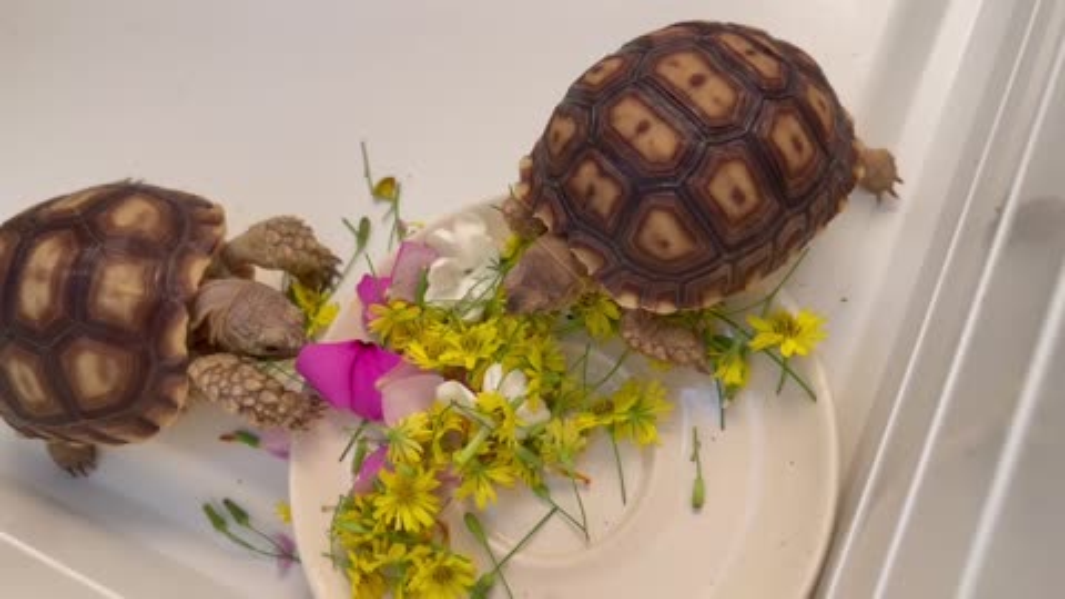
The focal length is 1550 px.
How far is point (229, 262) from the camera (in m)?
0.50
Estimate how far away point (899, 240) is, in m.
0.49
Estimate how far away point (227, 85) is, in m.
0.56
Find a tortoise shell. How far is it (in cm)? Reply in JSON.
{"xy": [693, 165], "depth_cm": 43.0}
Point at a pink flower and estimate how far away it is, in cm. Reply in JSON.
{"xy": [347, 373], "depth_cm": 45.0}
